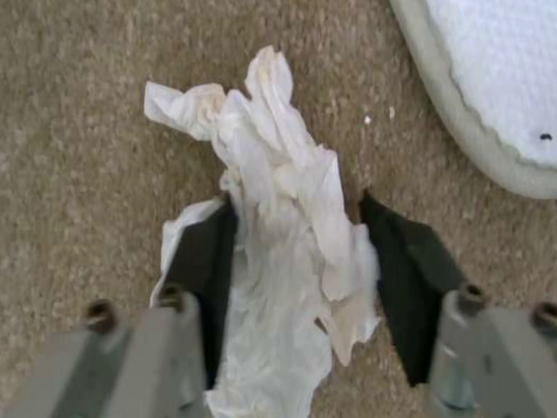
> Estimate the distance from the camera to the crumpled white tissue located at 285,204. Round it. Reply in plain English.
Relative to the camera, the crumpled white tissue located at 285,204 sits at a depth of 12 cm.
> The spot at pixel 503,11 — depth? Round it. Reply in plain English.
The spot at pixel 503,11 has a depth from the camera of 12 cm.
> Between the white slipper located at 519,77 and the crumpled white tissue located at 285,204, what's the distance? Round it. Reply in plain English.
The straight-line distance between the white slipper located at 519,77 and the crumpled white tissue located at 285,204 is 9 cm.
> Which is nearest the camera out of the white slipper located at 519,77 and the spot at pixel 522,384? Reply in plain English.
In the comparison between the white slipper located at 519,77 and the spot at pixel 522,384, the closer to the camera is the spot at pixel 522,384.
